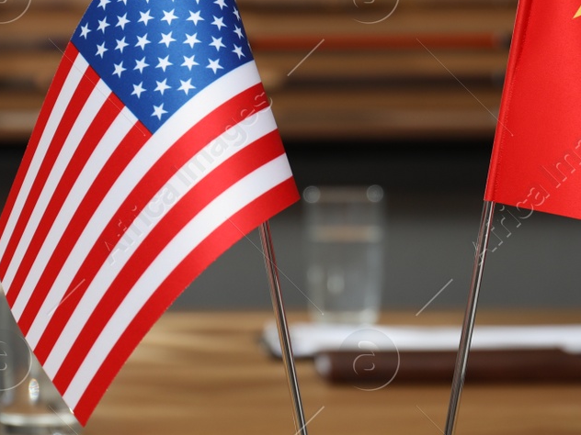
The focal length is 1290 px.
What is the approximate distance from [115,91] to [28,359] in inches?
17.5

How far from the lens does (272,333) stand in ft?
5.16

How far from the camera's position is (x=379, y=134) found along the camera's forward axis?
2635 millimetres

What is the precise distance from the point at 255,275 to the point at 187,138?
199cm

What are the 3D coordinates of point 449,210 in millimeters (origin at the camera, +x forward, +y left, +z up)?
(2683, -322, 15)

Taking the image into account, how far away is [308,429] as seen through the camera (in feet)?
3.58

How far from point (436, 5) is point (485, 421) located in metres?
1.64

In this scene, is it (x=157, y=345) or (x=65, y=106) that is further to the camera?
(x=157, y=345)

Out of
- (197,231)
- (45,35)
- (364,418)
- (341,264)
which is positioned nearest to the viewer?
(197,231)

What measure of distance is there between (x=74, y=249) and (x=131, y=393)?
20.8 inches

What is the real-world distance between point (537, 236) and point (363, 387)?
1.43 metres

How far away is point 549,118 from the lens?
0.68 meters

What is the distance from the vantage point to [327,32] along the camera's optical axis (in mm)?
2614

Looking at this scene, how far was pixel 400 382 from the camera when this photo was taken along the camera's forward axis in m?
1.32

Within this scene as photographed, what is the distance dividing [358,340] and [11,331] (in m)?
0.53

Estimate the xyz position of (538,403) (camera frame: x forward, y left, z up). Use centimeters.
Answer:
(124, -23, -17)

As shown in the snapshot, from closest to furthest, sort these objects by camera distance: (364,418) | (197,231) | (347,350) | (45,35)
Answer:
(197,231), (364,418), (347,350), (45,35)

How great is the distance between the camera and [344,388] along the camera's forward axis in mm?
1297

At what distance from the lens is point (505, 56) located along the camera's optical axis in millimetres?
2639

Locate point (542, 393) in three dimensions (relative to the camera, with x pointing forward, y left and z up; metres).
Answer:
(1.30, -0.25, -0.17)

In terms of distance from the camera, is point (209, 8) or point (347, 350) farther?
point (347, 350)

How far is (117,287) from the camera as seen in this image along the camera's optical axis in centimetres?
72

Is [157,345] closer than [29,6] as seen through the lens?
Yes
